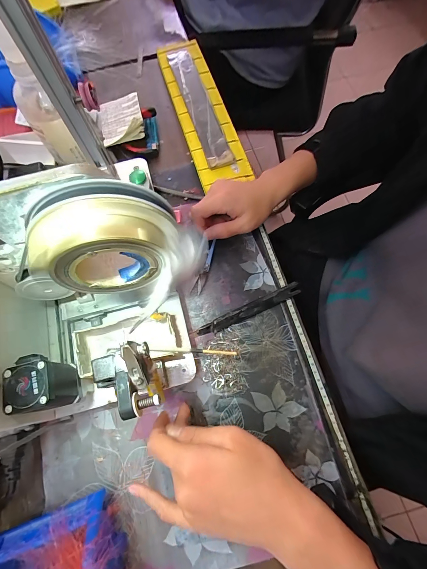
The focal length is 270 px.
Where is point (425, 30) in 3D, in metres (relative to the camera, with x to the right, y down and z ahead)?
(1.180, -1.402, 1.633)

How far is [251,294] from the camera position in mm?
378

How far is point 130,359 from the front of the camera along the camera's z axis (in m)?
0.21

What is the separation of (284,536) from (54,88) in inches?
17.67

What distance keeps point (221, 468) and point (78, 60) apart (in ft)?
2.06

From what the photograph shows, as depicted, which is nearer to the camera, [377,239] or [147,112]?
[377,239]

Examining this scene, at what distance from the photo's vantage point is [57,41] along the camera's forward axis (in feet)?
1.54

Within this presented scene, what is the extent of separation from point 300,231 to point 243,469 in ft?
1.43

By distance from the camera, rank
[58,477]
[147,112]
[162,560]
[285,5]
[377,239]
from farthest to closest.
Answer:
[285,5], [147,112], [377,239], [58,477], [162,560]

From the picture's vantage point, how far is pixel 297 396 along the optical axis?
1.067 feet

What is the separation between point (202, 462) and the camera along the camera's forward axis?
0.20 m

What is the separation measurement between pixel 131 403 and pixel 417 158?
360mm

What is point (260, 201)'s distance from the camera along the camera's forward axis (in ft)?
1.24

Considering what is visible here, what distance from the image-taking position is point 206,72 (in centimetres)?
51.0

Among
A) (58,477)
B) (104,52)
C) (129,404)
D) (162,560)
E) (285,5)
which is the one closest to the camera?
(129,404)

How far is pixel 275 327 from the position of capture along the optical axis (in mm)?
358

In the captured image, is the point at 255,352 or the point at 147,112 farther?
the point at 147,112

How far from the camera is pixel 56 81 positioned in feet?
0.94

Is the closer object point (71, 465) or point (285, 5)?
point (71, 465)

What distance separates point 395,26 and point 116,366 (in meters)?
2.22

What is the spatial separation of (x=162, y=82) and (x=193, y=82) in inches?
2.60

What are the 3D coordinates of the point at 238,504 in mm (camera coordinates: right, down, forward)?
(18, 161, 187)

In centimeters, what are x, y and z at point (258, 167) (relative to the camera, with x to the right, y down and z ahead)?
(22.5, -57.0, 139.8)
